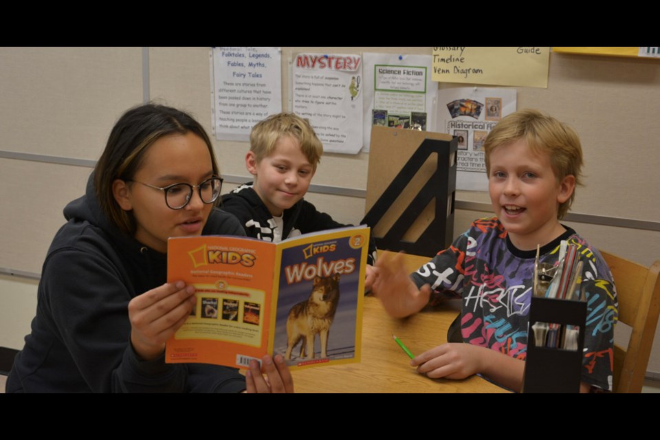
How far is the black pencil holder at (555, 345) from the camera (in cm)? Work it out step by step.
Endpoints: (560, 299), (551, 393)
Physical span ≈ 13.0 cm
Span in pixels = √((560 - 551)² + (393 - 299)²) = 94 px
Focal length ≈ 680 px
Depth = focal length · physical span / span in pixels = 680 · 13.0 / 94 = 94.0 cm
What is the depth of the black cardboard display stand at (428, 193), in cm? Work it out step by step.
Endpoints: (425, 138), (425, 256)
Physical span ≈ 36.2 cm
Span in pixels = 256 - 138 = 118 px
Depth = focal length · physical span / span in pixels = 680 · 36.2 / 118 = 208.6 cm
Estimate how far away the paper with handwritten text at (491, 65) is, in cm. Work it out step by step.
Endpoints: (431, 63), (549, 68)
Physical span ≈ 36.5 cm
Span in pixels = √((549 - 431)² + (68 - 63)²) = 118 px
Depth = focal length · physical span / span in pixels = 680 · 36.5 / 118 = 210.3 cm
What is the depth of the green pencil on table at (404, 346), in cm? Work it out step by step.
Endpoints: (393, 335), (413, 358)
Physical span ≈ 6.4 cm
Span in pixels = √((413 - 393)² + (358 - 335)²) = 30 px
Depth = focal length · physical span / span in pixels = 680 · 6.4 / 30 = 145.1 cm
